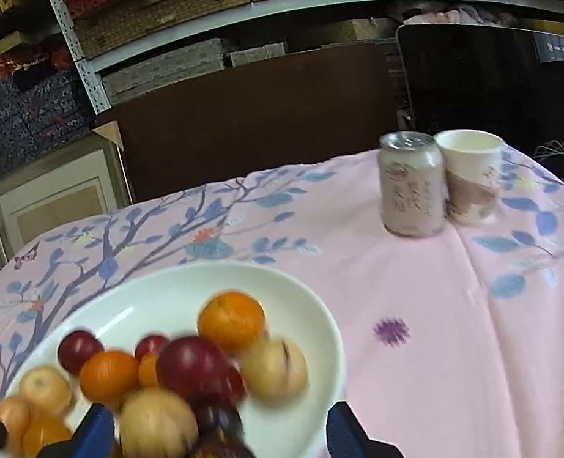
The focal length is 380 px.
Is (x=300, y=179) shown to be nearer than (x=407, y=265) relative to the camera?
No

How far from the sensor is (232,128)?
1076 mm

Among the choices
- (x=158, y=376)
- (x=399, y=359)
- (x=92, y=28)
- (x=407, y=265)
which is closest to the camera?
(x=158, y=376)

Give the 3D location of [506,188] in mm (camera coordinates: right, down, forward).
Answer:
(275, -64, 402)

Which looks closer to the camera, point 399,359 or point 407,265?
point 399,359

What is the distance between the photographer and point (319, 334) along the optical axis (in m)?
0.230

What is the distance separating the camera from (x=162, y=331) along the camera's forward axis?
0.293m

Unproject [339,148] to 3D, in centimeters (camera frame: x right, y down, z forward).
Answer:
(17.1, -23.9, 108.3)

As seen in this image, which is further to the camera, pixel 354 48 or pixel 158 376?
pixel 354 48

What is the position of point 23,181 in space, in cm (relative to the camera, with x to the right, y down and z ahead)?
(-90.4, -22.1, 112.3)

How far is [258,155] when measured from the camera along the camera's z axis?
110.1 cm

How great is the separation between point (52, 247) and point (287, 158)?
730 mm

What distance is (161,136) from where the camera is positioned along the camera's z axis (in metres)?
1.090

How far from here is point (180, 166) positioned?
111.8 cm

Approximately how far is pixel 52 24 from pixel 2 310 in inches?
59.64

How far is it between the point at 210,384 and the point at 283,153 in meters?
0.968

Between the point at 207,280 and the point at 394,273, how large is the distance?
163 millimetres

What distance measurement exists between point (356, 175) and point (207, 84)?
715 millimetres

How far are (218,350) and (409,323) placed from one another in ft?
0.485

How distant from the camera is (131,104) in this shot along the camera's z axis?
1.066 meters

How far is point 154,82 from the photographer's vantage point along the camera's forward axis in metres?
1.086

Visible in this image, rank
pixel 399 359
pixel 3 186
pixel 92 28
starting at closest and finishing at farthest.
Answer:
pixel 399 359 → pixel 92 28 → pixel 3 186

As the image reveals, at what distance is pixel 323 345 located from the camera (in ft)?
0.725
